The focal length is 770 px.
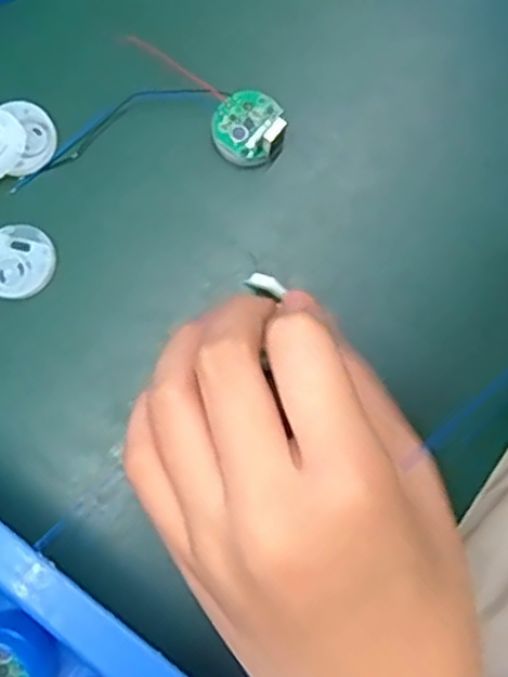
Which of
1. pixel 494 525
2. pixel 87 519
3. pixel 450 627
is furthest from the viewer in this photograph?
pixel 494 525

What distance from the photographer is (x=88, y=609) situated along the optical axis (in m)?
0.229

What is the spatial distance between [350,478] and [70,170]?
0.150 metres

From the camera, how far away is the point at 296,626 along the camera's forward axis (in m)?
0.200

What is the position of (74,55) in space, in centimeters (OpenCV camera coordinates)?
(-6.6, -10.4, 27.2)

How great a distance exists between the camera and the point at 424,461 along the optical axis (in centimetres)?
23.7

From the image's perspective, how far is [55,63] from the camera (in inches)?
10.74

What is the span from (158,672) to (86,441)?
0.242 ft

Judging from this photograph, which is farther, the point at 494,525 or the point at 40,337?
the point at 494,525

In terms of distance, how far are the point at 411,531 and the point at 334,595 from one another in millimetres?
27

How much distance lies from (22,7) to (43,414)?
0.492 ft

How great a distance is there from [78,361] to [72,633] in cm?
8.4

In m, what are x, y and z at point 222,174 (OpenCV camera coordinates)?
(-0.011, -0.058, 0.266)

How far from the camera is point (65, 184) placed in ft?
0.882

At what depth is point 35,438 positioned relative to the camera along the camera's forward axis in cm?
26.5

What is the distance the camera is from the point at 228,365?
20.5cm

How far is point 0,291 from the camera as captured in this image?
26.4 centimetres

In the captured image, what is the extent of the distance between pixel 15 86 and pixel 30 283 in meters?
0.074

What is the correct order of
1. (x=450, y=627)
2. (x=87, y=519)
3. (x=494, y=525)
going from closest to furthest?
(x=450, y=627)
(x=87, y=519)
(x=494, y=525)

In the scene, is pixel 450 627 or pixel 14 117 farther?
pixel 14 117

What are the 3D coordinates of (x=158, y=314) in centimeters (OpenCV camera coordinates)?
(-3.3, -0.9, 26.7)

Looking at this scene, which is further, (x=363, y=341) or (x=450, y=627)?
(x=363, y=341)

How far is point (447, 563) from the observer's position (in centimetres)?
22.0
